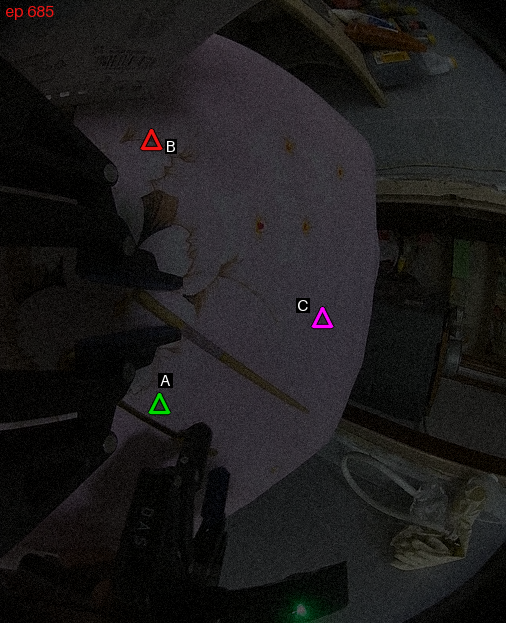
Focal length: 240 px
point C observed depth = 0.213 m.
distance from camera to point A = 0.132 m.
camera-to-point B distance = 0.098 m.
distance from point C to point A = 0.159 m.
